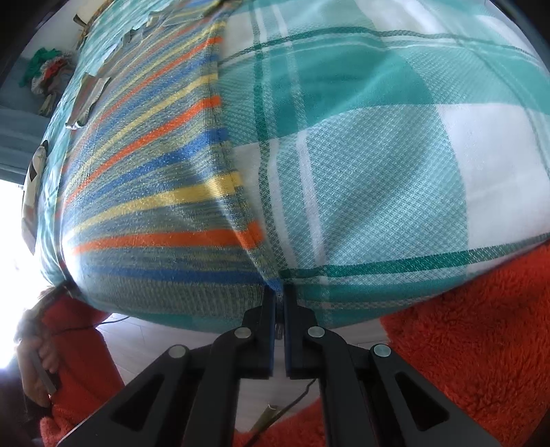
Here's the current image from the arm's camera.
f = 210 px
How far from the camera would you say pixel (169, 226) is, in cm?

It's roughly 10.8 centimetres from the lens.

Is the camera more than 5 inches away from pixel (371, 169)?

no

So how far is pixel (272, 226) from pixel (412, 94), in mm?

Approximately 93 millimetres.

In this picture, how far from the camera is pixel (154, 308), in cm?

Its depth is about 11.7 centimetres.

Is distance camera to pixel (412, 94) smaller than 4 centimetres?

no

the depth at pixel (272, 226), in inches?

3.7 inches or so.

